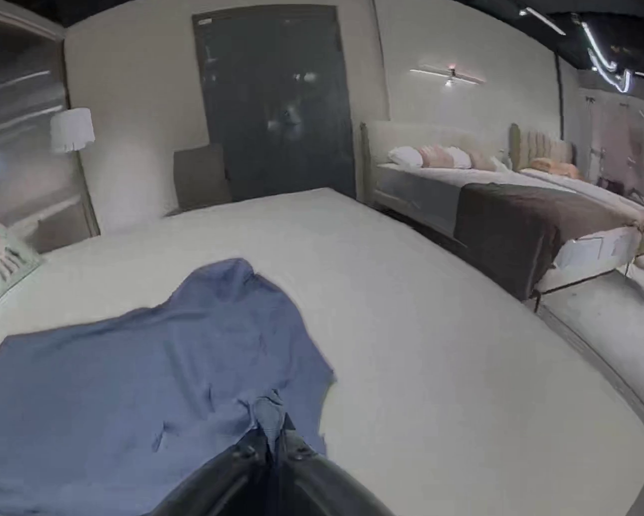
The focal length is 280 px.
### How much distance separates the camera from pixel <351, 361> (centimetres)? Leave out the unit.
31.9

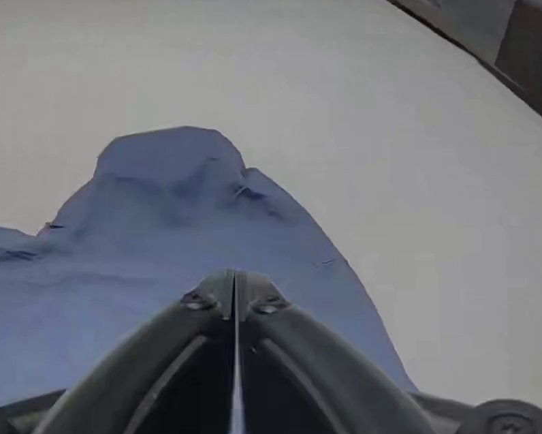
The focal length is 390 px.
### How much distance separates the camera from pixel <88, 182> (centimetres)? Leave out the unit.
31.3

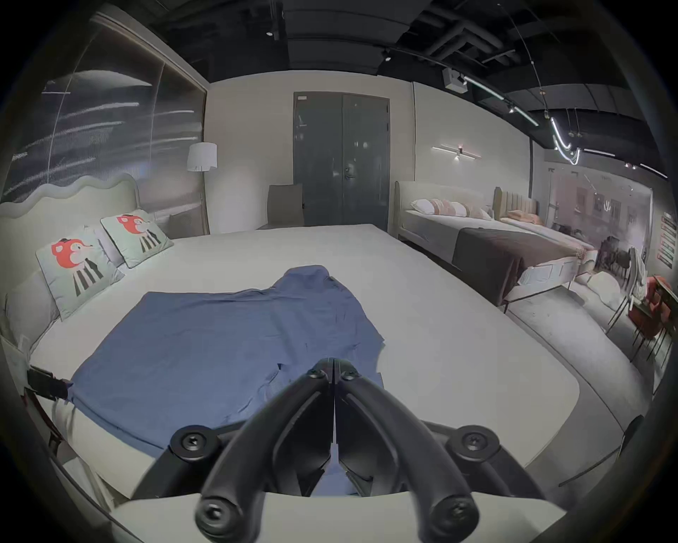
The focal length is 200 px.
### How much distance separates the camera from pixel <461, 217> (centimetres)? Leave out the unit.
238.7

